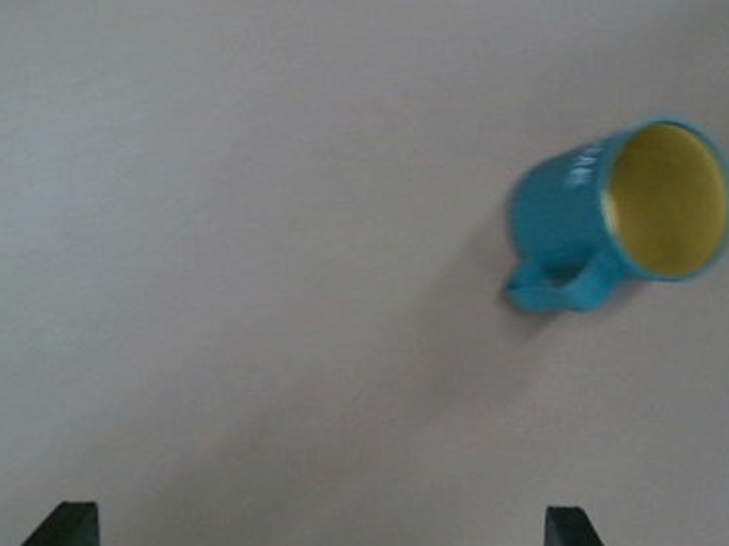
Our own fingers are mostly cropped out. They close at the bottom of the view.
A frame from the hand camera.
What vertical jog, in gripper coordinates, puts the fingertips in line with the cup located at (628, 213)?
Up by 52 mm

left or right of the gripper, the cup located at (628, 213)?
Right

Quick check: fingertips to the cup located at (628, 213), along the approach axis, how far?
266 mm

